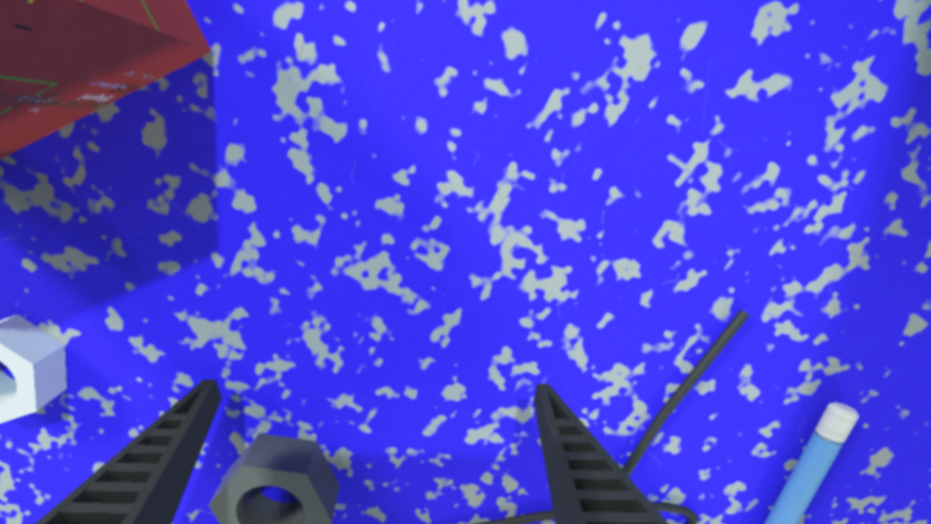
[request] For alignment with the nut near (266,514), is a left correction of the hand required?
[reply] Yes.
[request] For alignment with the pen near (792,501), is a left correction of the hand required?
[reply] No.
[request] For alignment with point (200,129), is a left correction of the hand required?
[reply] Yes.
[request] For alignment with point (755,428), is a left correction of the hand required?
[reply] No.
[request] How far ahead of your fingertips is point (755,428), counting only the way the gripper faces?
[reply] 0.6 inches.
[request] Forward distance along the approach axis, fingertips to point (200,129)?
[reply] 1.4 inches.
